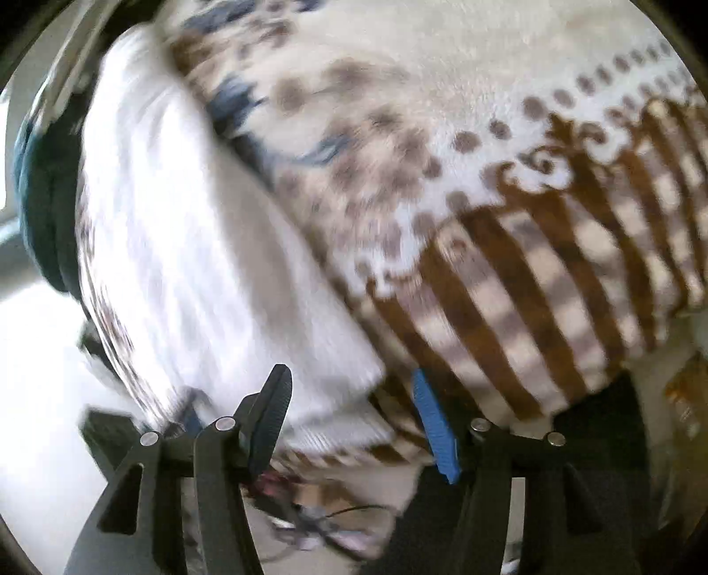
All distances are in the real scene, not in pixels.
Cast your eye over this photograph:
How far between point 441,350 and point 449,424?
0.057m

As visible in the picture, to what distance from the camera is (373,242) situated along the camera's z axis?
0.124 meters

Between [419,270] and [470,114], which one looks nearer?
[470,114]

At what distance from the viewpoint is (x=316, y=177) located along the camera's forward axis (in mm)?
125

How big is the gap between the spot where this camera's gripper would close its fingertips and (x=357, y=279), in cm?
4.8

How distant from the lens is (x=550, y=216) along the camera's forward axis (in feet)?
0.283

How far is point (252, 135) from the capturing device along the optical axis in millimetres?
129

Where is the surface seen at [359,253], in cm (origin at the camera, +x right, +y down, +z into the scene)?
(0.5, -2.3, 13.0)

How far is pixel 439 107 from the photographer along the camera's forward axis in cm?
8.3

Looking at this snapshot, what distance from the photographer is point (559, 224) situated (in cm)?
8.5

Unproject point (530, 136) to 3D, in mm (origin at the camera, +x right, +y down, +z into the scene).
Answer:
(71, -65, 73)

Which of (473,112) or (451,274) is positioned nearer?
(473,112)

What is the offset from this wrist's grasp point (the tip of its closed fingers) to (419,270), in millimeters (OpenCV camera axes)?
(31, -51, -8)

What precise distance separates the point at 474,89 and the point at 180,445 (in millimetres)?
167

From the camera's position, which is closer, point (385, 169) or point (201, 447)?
point (201, 447)

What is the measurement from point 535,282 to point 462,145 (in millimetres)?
67

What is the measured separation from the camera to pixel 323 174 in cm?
12.2

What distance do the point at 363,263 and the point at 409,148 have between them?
0.194 feet

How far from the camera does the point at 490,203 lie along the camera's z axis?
0.096 meters

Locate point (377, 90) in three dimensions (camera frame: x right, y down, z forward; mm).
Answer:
(12, -90, 89)

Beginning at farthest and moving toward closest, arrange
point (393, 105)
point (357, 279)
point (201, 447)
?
point (357, 279) > point (393, 105) > point (201, 447)

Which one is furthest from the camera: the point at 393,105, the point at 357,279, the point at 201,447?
the point at 357,279

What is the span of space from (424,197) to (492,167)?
0.032 m

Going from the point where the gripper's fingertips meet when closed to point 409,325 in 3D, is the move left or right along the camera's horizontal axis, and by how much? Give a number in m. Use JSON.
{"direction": "right", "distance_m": 0.029}

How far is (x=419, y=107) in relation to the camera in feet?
0.283
